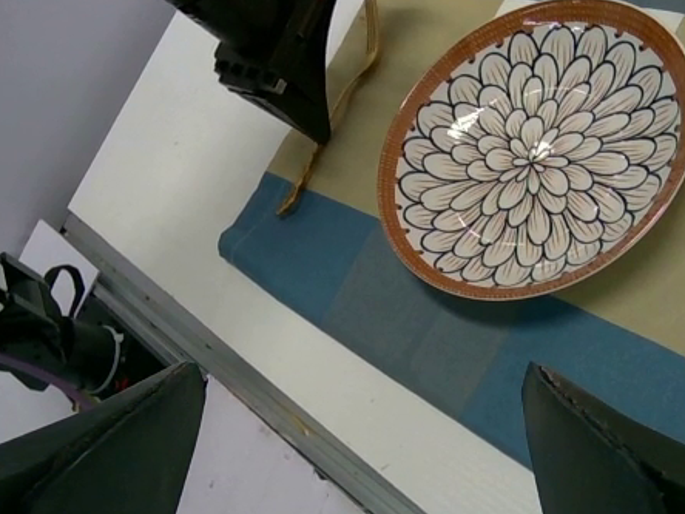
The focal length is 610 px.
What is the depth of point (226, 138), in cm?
60.7
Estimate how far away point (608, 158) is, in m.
0.366
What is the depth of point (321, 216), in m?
0.493
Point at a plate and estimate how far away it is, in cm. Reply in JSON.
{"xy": [539, 147], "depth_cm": 39.4}
